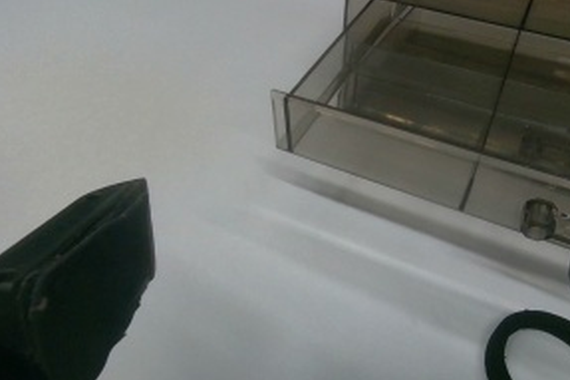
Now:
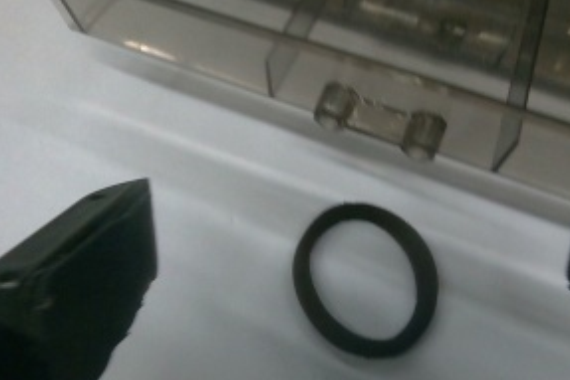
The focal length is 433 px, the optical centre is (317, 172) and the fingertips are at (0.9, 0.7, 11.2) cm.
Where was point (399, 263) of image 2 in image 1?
out of view
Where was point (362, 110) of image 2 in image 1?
[562, 223]
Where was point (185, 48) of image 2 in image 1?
[371, 164]
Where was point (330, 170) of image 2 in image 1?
[496, 280]
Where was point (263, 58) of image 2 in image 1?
[469, 176]
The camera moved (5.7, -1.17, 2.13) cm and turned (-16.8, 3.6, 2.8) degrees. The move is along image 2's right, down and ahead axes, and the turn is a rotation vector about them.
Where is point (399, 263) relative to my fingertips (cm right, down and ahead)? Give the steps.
Match in image 1: out of view, so can't triangulate
Depth ≈ 14.5 cm
Right of the camera = (x − centre x) × depth / focal length = (399 − 317) × 14.5 / 433 = 2.7 cm
Down from the camera = (y − centre y) × depth / focal length = (263 − 172) × 14.5 / 433 = 3.0 cm
Offset = (right, down, depth) − fingertips = (2.7, 3.0, 14.5) − (0.9, 0.7, 11.2) = (1.8, 2.3, 3.3) cm
Would the fingertips close on that exact spot? no
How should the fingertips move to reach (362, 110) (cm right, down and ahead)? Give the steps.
Match in image 1: (562, 223)
Lens distortion: small
Corrected for the turn = (562, 223) rotated by (16.8, -3.6, -2.8) degrees = (529, 84)
Disparity in x = 529 − 362 = 167 px
Pixels from centre = 529 − 317 = 212 px
Depth = (focal length × move right − pixels from centre × move ahead) / disparity = (433 × 5.7 − 212 × 2.13) / 167 = (2468.1 − 451.56) / 167 = 2016.54 / 167 = 12.1 cm
Right of the camera = (x − centre x) × depth / focal length = (362 − 317) × 12.1 / 433 = 1.3 cm
Down from the camera = (y − centre y) × depth / focal length = (110 − 172) × 12.1 / 433 = -1.7 cm
Offset = (right, down, depth) − fingertips = (1.3, -1.7, 12.1) − (0.9, 0.7, 11.2) = (0.4, -2.4, 0.9) cm
Would the fingertips close on that exact spot? no
